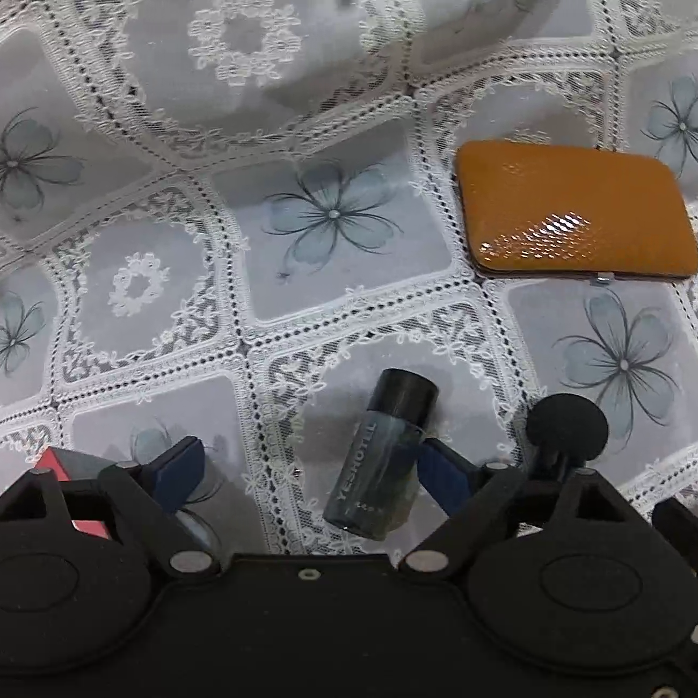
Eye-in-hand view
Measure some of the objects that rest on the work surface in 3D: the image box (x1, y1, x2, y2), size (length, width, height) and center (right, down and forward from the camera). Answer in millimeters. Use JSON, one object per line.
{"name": "small black bottle", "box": [323, 368, 439, 541], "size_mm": [60, 26, 36], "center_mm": [14, 41, 148]}

